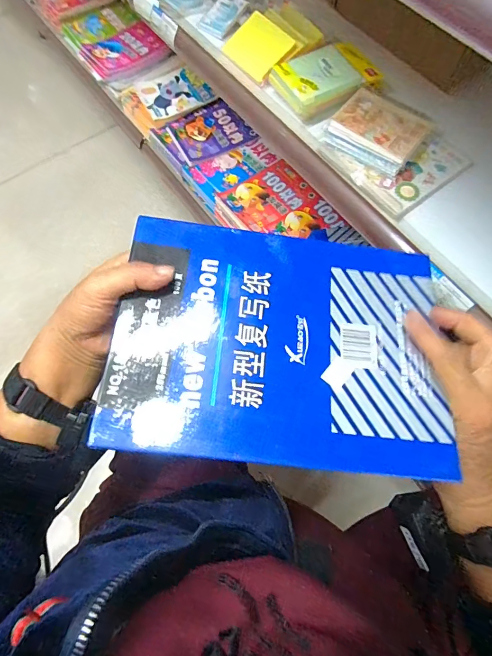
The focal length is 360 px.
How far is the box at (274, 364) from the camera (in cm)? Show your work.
Opposite edges: (98, 391), (454, 426)
Real span: about 27.9 cm
Span in pixels = sqrt((454 - 98)^2 + (426 - 391)^2) = 358 px
Distance = focal length * real span / span in pixels = 360 * 27.9 / 358 = 28.1 cm
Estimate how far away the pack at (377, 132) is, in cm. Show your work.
Opposite edges: (338, 109), (416, 154)
Real span: about 12.2 cm
Span in pixels = sqrt((416 - 338)^2 + (154 - 109)^2) = 90 px
Distance = focal length * real span / span in pixels = 360 * 12.2 / 90 = 48.8 cm
